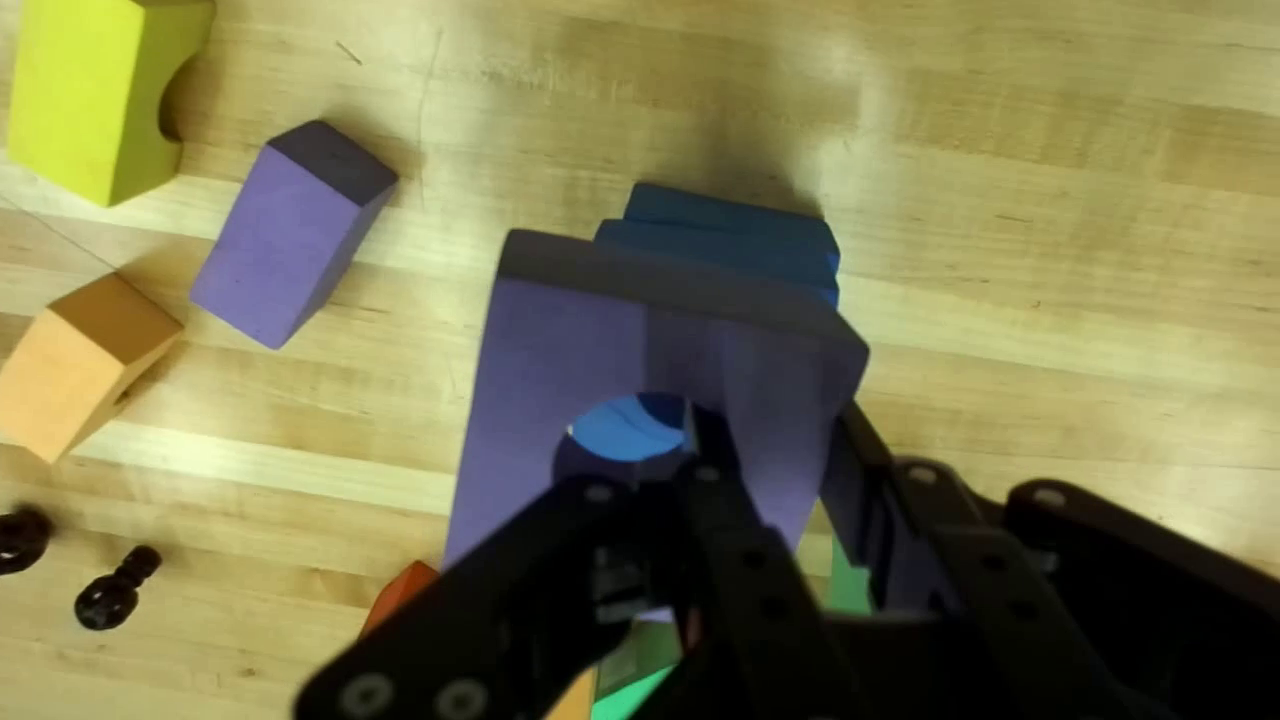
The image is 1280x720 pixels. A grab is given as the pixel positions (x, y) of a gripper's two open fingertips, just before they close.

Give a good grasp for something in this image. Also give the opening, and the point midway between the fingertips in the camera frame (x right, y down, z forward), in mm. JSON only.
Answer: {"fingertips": [[101, 552], [163, 597]], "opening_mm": 39, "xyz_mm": [-271, 116, 393]}

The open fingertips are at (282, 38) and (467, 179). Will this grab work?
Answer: No

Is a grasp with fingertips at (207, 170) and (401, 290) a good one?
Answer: Yes

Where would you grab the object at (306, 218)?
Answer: [[239, 180], [376, 273]]

